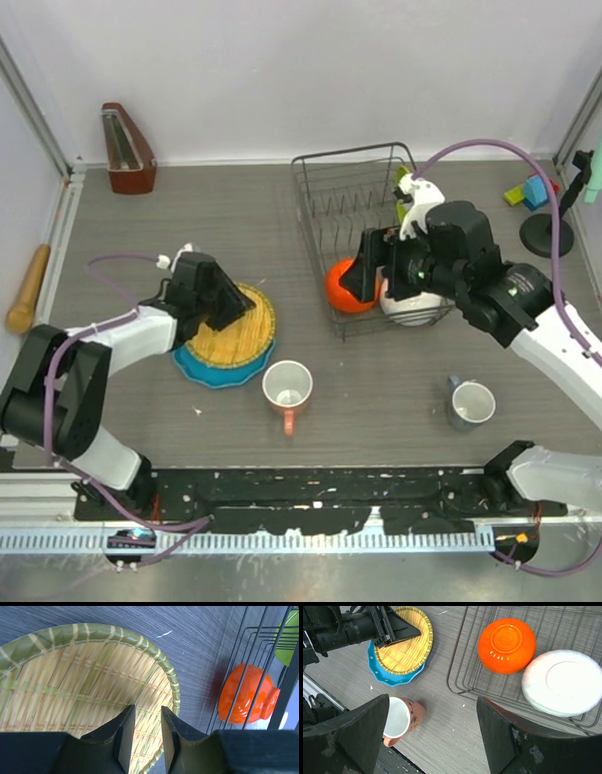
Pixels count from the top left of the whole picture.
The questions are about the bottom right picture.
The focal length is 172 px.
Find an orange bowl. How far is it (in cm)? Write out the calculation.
Location: (506, 645)
Edge pixels: (506, 618), (506, 674)
Apparent size = 674 - 618 = 56 px
Real size ~ 10.4 cm
Distance = focal length * real size / apparent size = 172 * 10.4 / 56 = 31.9 cm
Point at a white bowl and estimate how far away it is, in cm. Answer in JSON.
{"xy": [563, 681], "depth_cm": 25.0}
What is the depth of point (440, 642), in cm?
43.2
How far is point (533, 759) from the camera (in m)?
0.064
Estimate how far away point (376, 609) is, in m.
0.339
